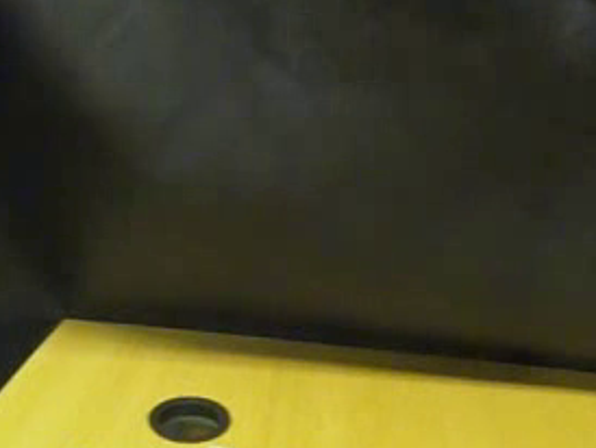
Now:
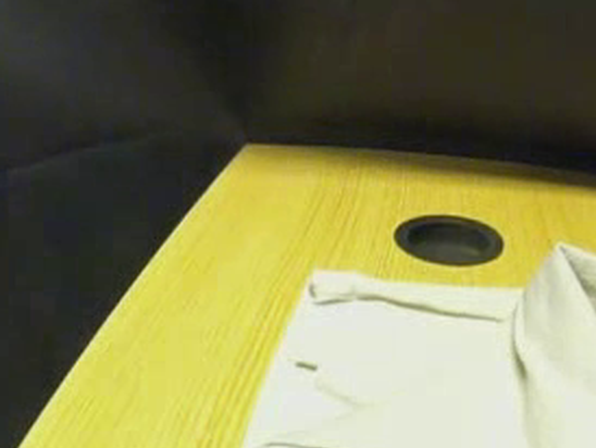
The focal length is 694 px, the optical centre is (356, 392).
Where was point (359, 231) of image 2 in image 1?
[124, 410]
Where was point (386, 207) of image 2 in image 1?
[151, 388]
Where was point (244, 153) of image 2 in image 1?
[60, 329]
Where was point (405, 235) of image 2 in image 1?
[157, 415]
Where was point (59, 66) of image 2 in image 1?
out of view
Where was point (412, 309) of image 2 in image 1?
out of view
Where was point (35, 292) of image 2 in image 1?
out of view
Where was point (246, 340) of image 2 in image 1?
out of view
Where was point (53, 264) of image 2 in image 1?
out of view
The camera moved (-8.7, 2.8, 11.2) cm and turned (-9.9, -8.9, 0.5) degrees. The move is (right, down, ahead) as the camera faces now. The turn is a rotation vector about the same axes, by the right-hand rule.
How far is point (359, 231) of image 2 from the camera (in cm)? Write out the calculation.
Same point in image 1: (124, 410)
Lens distortion: too large to triangulate
Depth ~ 35.4 cm
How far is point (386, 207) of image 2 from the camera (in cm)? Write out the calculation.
Same point in image 1: (151, 388)
Lens distortion: too large to triangulate
Depth ~ 37.6 cm
